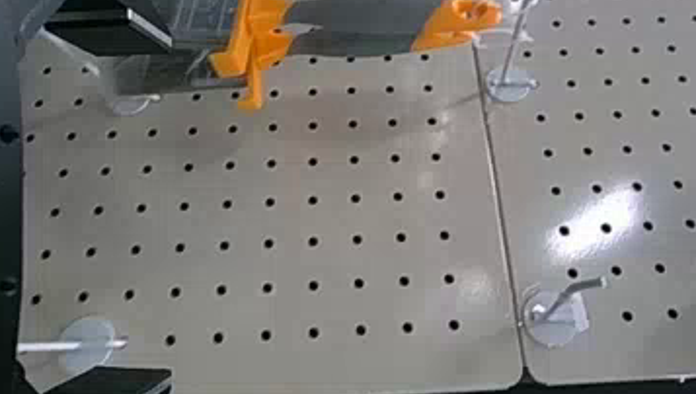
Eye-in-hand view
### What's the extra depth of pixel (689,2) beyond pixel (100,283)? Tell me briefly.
By about 5.6 cm.

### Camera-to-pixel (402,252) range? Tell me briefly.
The depth is 27.6 cm.

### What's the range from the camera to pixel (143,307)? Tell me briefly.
The camera is 27.3 cm from pixel (143,307).

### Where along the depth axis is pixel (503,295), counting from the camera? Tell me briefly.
Depth: 26.3 cm.

